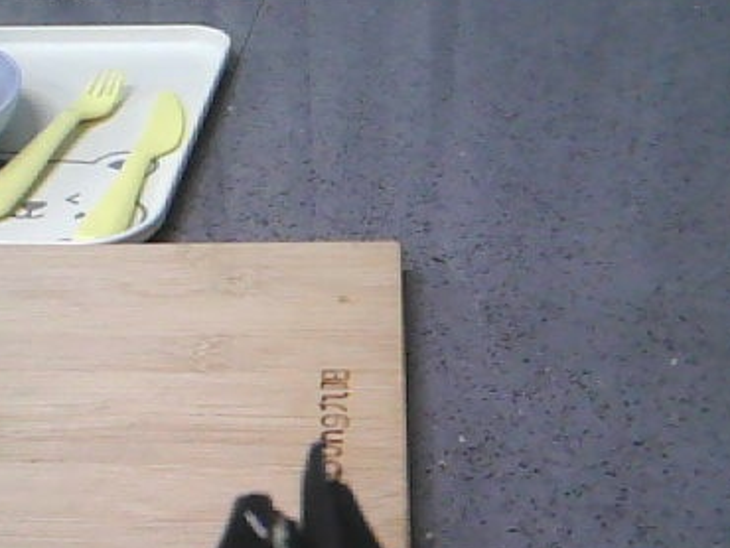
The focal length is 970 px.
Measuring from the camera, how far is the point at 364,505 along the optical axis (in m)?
0.288

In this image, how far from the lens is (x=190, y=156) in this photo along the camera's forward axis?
0.514 meters

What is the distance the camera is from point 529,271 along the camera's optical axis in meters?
0.420

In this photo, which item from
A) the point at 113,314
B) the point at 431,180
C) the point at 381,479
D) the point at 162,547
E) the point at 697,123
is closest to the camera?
the point at 162,547

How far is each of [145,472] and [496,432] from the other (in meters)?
0.121

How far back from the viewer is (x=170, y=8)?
71.0 centimetres

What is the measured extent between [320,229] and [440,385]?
0.120 meters

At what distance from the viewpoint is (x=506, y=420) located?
0.343 meters

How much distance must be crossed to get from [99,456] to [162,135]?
0.836 feet

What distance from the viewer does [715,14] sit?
66.2 centimetres

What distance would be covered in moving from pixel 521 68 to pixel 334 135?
14.0 centimetres

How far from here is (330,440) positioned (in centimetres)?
31.1

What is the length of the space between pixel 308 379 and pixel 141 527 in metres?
0.082

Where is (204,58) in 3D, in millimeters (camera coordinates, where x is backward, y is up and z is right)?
(-612, 136, -102)

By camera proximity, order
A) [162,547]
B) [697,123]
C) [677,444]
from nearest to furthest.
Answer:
1. [162,547]
2. [677,444]
3. [697,123]

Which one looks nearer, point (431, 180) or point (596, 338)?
point (596, 338)

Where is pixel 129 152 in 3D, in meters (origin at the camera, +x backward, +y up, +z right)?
(-0.505, 0.064, -0.124)

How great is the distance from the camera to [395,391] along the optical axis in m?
0.330

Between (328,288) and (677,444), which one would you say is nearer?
(677,444)

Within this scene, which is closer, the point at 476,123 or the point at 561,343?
the point at 561,343

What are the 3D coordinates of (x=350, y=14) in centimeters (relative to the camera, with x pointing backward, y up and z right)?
(-68.5, 18.1, -1.1)

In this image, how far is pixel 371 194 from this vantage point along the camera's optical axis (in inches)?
18.78

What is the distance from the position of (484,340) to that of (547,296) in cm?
4.0
